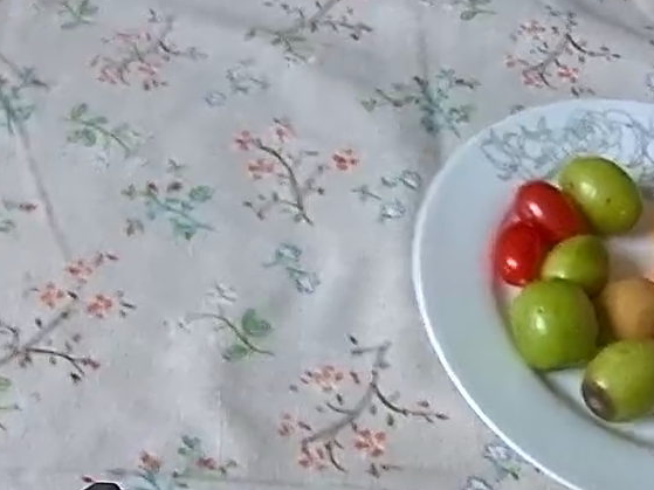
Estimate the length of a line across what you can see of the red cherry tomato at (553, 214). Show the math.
True size ≈ 2.9 cm
Endpoints: (519, 191), (580, 233)
Size in the image = √((580 − 519)² + (233 − 191)²) = 74 px
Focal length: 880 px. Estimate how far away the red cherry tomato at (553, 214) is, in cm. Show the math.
Distance = focal length × true size ÷ size in the image = 880 × 2.9 ÷ 74 = 34.5 cm
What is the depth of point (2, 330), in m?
0.303
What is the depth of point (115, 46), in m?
0.405
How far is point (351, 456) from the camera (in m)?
0.290
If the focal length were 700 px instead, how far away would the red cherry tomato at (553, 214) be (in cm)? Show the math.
Distance = focal length × true size ÷ size in the image = 700 × 2.9 ÷ 74 = 27.4 cm
